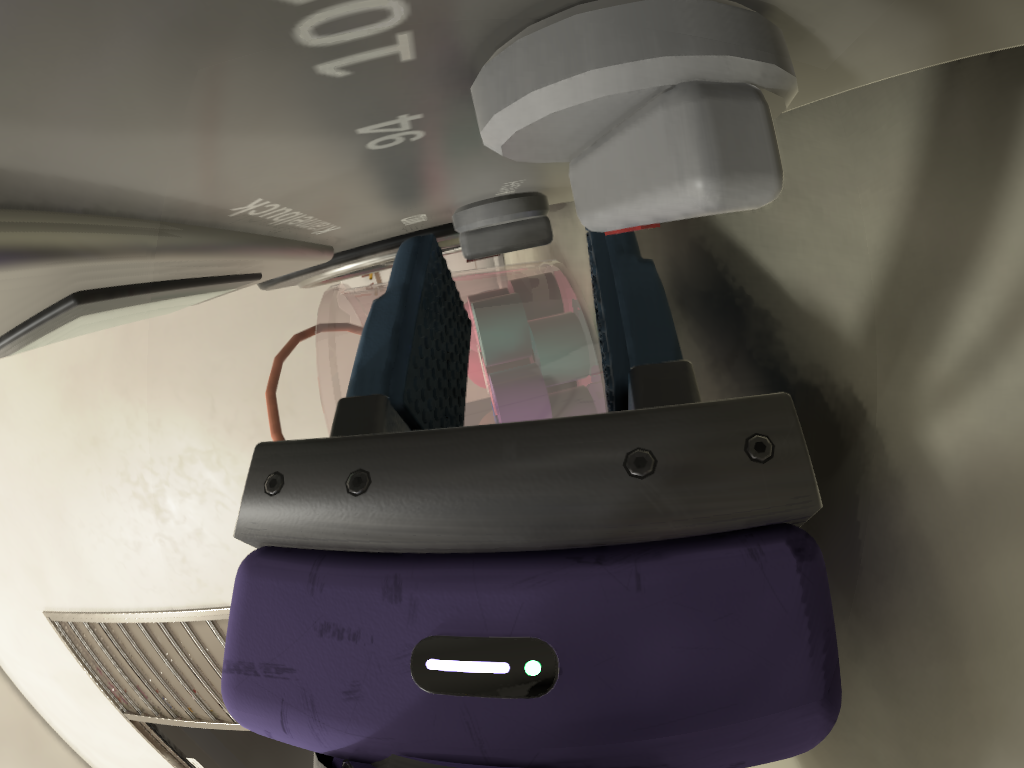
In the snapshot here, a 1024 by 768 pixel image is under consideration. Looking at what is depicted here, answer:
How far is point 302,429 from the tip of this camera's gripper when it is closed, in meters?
0.573

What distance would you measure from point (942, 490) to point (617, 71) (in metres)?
0.071

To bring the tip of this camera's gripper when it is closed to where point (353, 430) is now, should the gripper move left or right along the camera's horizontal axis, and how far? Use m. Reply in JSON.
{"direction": "left", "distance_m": 0.032}

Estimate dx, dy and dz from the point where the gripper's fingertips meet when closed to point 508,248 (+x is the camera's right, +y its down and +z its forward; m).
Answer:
(-0.004, -0.001, -0.019)

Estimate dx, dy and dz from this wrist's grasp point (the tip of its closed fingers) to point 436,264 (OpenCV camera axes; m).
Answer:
(-0.022, 0.001, -0.012)

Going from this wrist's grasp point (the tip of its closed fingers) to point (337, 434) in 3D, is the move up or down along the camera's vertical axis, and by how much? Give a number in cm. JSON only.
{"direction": "down", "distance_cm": 4.1}

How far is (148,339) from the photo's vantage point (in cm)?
53.9

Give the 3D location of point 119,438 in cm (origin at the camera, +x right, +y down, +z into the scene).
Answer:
(-63.9, 8.9, 56.4)

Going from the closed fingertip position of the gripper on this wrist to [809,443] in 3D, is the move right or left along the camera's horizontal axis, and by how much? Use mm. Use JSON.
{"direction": "right", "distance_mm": 56}

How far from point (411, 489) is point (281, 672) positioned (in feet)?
0.116

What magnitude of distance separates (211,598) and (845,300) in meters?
0.932

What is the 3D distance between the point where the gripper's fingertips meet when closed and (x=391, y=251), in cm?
5.2

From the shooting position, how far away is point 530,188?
0.099m

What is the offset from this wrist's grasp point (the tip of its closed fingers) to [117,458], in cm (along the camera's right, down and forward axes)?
(-65.9, 15.5, 44.3)

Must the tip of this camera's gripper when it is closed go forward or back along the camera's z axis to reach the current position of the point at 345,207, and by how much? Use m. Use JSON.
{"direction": "back", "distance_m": 0.058}

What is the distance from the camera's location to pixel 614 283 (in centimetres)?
9.2

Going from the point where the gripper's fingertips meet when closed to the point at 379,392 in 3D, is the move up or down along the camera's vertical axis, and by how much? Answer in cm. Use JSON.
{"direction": "down", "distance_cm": 3.3}

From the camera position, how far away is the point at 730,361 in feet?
0.341

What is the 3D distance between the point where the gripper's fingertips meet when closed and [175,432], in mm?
694

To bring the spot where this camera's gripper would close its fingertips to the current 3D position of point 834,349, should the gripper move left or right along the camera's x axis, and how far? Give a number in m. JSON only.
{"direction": "right", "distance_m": 0.053}
